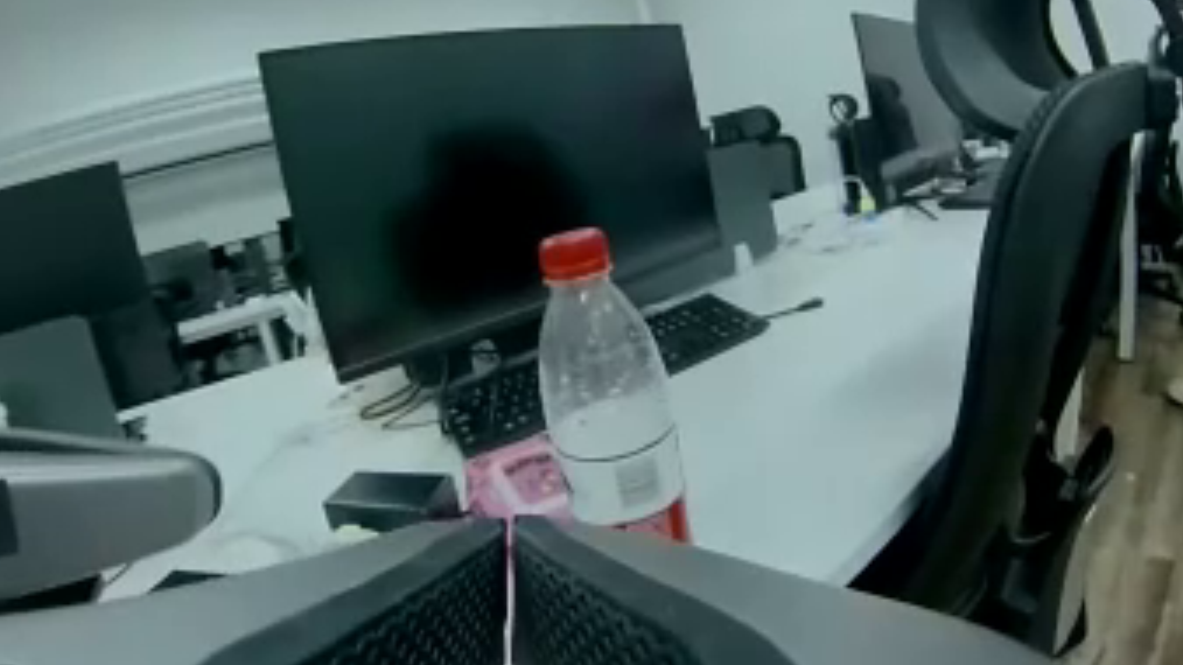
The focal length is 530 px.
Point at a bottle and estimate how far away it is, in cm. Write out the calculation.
Location: (610, 390)
Edge pixels: (540, 397), (665, 380)
Apparent span = √((665 − 540)² + (397 − 380)²) = 126 px
True span ≈ 5.9 cm
Depth = focal length × true span ÷ apparent span = 530 × 5.9 ÷ 126 = 24.8 cm
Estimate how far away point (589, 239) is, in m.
0.241
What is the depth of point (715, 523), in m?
0.342
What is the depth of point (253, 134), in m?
2.888
